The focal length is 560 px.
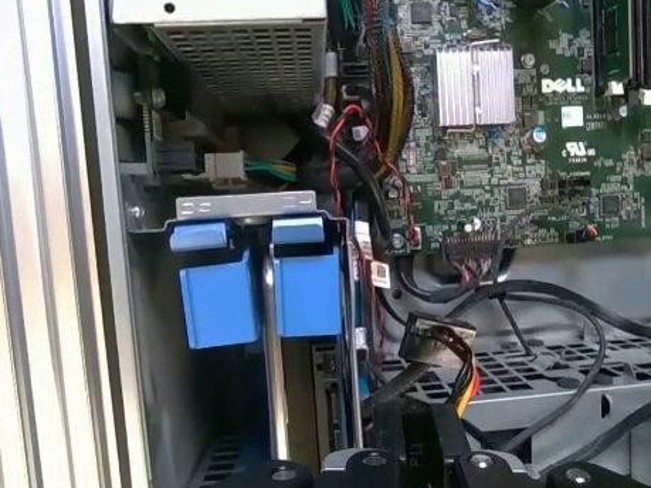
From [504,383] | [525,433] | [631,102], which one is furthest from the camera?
[631,102]

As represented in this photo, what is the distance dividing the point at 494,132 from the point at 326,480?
0.833ft

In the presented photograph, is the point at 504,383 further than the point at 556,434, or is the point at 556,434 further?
the point at 504,383

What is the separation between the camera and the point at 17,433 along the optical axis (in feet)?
1.137

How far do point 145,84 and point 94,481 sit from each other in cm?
26.3

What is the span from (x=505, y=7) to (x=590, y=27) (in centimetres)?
5.3

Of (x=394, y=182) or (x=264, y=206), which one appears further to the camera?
(x=394, y=182)

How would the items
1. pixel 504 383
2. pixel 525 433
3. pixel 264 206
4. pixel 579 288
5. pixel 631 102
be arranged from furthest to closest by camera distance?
pixel 579 288, pixel 631 102, pixel 504 383, pixel 525 433, pixel 264 206

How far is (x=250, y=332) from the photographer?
18.5 cm

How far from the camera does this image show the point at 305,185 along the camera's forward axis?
0.264 meters

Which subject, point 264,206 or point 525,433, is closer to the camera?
point 264,206

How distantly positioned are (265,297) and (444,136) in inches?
6.82

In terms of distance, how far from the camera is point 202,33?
0.589ft

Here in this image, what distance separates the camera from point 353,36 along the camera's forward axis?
306 millimetres

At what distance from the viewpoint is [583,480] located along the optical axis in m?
0.101

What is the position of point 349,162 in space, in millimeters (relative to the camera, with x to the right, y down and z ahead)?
(11, -34, 238)

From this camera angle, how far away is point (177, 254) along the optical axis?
190 mm

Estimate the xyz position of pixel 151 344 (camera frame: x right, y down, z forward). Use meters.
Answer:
(-0.060, 0.035, 0.200)

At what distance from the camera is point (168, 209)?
0.672ft

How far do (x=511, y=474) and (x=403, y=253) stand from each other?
21.7 cm

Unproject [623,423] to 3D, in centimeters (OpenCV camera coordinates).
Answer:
(13.3, 8.0, 23.6)

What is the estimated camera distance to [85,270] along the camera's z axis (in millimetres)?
343

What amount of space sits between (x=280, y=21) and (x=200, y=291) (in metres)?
0.087
